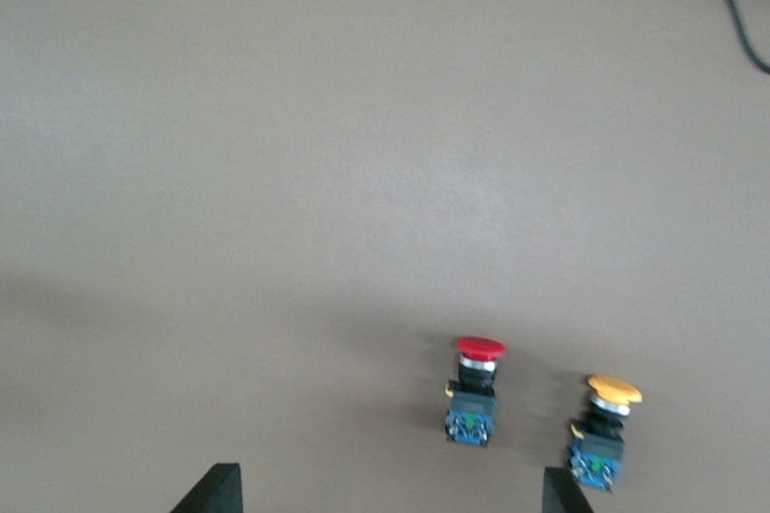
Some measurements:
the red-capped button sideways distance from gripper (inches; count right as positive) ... +1.8
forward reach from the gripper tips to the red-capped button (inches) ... 8.7
